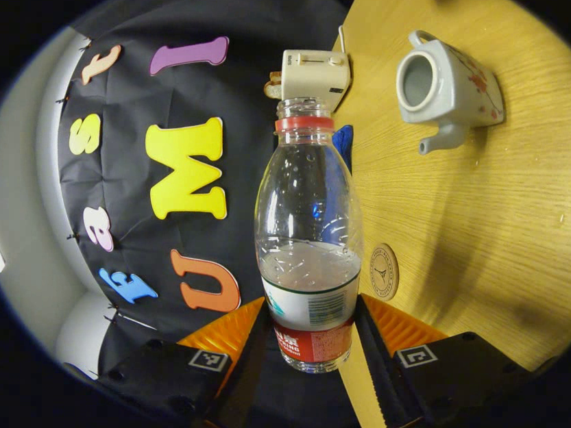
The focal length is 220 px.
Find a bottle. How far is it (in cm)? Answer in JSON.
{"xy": [308, 214], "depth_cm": 9.5}
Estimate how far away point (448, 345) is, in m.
0.061
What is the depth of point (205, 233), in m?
0.626
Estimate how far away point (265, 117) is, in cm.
54.1
